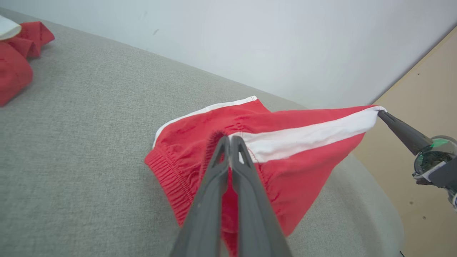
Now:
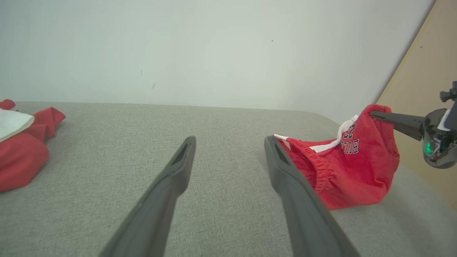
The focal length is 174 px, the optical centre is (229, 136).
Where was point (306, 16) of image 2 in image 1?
[332, 8]
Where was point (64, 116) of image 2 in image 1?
[53, 37]
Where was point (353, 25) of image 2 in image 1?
[370, 33]
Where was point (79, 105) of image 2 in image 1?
[70, 30]
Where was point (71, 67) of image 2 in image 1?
out of view
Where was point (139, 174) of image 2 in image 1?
[136, 125]
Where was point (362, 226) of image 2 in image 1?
[333, 220]
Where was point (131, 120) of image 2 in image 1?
[130, 64]
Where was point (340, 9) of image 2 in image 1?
[365, 12]
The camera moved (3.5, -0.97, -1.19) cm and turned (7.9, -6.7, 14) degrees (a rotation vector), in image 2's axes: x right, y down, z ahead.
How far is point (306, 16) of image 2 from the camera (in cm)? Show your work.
In image 1: (332, 8)
Lens distortion: too large to triangulate
Depth by eye: about 59.2 cm
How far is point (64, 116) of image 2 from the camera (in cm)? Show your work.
In image 1: (53, 37)
Lens distortion: too large to triangulate
Depth by eye: about 26.1 cm
